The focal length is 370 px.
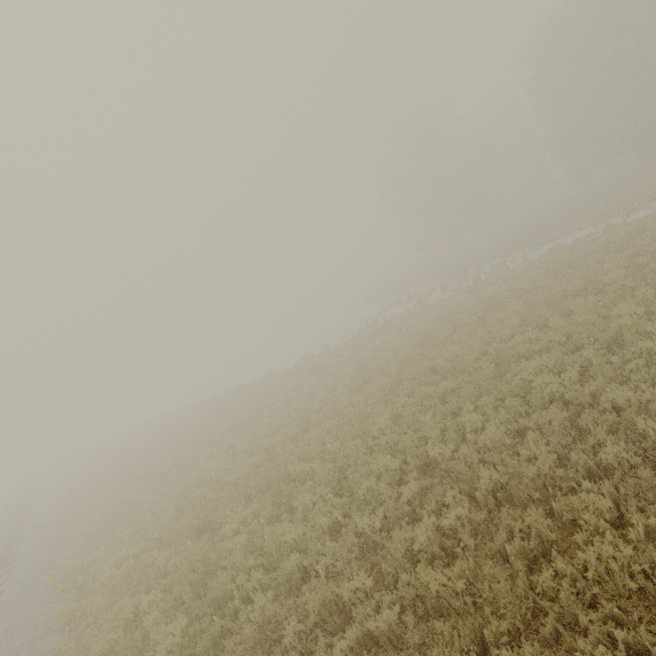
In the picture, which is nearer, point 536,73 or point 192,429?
point 192,429

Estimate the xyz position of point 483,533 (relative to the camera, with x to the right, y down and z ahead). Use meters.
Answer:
(2.53, 3.33, 6.04)

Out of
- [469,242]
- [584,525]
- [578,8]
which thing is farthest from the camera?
[469,242]

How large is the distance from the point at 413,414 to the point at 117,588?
867 centimetres

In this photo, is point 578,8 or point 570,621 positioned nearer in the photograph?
point 570,621

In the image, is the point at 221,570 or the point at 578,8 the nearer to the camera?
the point at 221,570

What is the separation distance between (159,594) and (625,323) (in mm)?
12905

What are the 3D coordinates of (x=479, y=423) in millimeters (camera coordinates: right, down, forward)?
(3376, 2115, 8182)

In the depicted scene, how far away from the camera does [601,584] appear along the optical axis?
4.53 metres

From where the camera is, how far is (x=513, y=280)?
60.1 ft

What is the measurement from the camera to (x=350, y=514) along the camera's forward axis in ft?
26.0

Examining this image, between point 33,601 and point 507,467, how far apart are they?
551 inches

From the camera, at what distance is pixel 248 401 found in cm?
2324

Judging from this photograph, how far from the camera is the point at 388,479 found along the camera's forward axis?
8049 millimetres

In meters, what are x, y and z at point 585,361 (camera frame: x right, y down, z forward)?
(6.27, 0.81, 8.91)

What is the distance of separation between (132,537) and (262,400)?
1009 cm

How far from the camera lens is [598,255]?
14597mm

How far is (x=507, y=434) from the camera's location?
736 cm

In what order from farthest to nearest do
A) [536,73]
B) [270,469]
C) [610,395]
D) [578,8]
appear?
[536,73]
[578,8]
[270,469]
[610,395]
